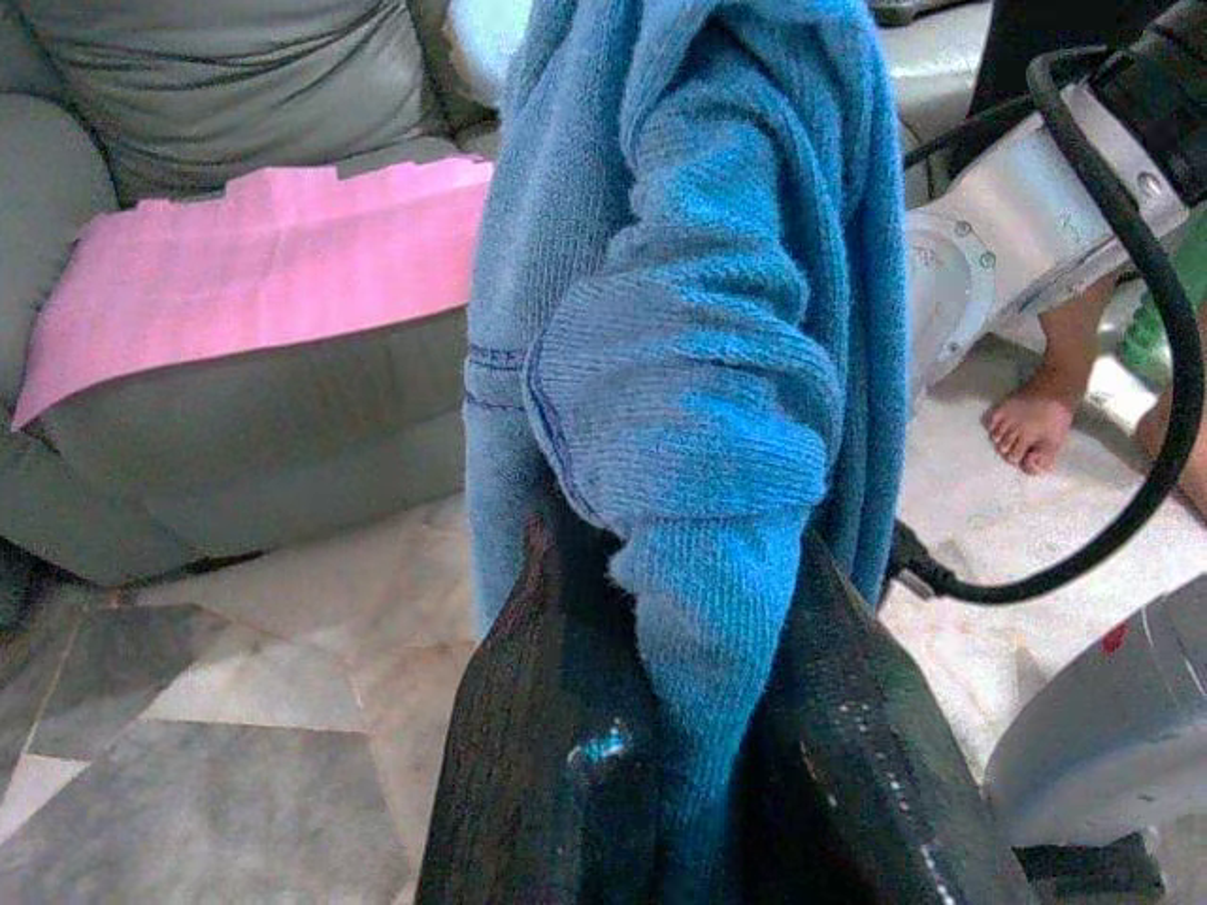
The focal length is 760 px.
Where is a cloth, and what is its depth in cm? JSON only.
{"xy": [308, 255], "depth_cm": 88.2}
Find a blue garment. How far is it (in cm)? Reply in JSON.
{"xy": [689, 302], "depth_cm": 6.6}
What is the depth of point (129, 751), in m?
0.937
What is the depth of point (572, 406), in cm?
7.2
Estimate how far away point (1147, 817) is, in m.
0.404
